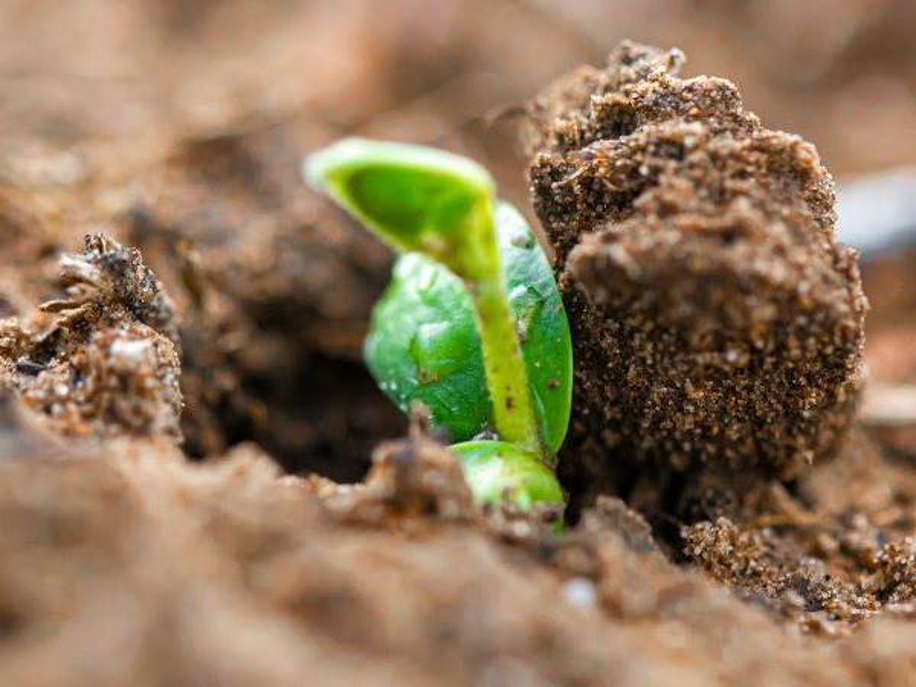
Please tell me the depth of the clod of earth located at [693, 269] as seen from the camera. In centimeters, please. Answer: 9.2 cm
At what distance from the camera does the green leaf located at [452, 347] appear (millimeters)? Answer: 108 mm
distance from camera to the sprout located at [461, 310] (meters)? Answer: 0.108 m
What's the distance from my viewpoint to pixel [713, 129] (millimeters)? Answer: 101 mm
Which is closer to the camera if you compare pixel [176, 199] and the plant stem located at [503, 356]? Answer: The plant stem located at [503, 356]
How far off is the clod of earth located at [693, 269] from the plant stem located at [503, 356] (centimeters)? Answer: 1.6 cm
